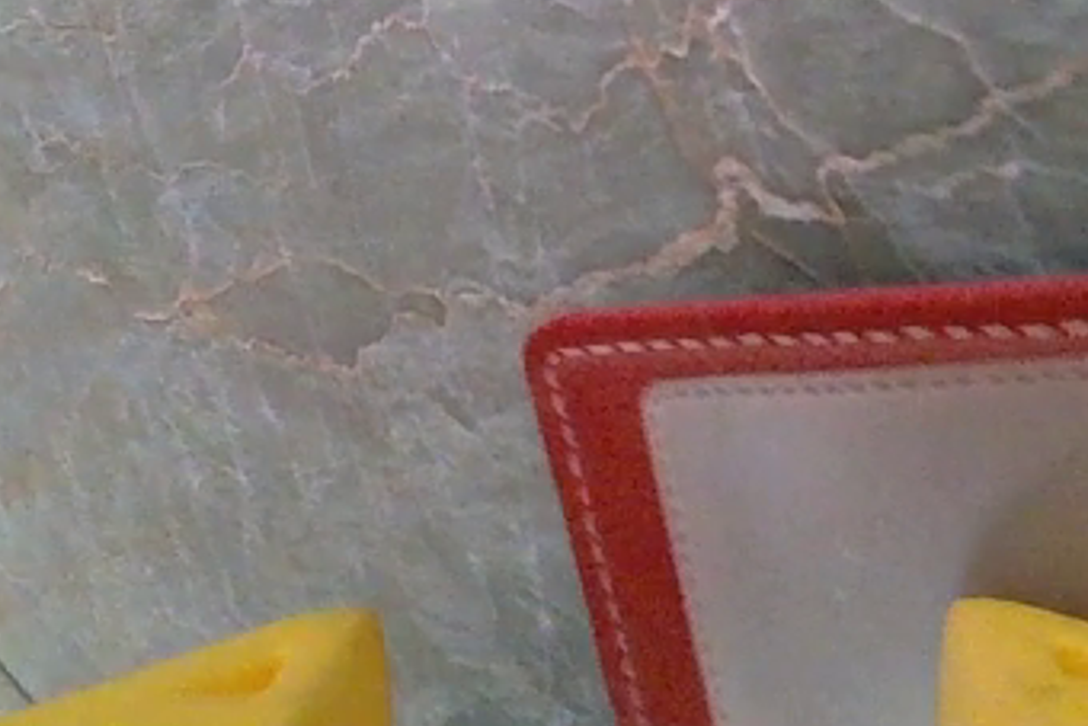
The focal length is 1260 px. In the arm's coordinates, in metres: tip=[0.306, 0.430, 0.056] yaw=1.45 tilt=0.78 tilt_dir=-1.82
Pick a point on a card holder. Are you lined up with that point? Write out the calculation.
Card holder: pixel (609, 519)
Spot straight below the gripper: (816, 544)
Error right in the picture ≈ -0.020 m
Error up in the picture ≈ -0.006 m
Picture right, in the arm's axes = (cos(yaw), sin(yaw)) = (cos(1.45), sin(1.45)) = (0.121, 0.993)
Picture up, in the arm's axes = (-sin(yaw), cos(yaw)) = (-0.993, 0.121)
Move = error right × picture right + error up × picture up = -0.020 × (0.121, 0.993) + (-0.006) × (-0.993, 0.121) = (0.004, -0.021) m
Target = tip + move = (0.306, 0.430) + (0.004, -0.021) = (0.310, 0.409) m
Distance to move = √(0.004² + (-0.021)²) = 0.021 m
Lined up (within 0.02 m)? 0.021 ≥ 0.02, so no
